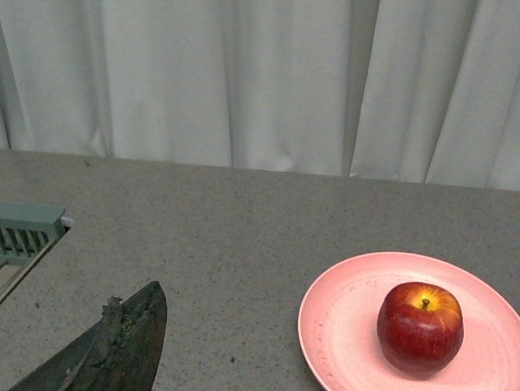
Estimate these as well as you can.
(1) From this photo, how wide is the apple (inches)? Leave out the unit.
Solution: 3
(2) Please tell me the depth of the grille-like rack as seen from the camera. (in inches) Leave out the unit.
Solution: 24
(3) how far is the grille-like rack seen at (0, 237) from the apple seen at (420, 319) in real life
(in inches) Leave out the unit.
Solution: 23
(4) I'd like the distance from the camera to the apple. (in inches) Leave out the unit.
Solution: 15
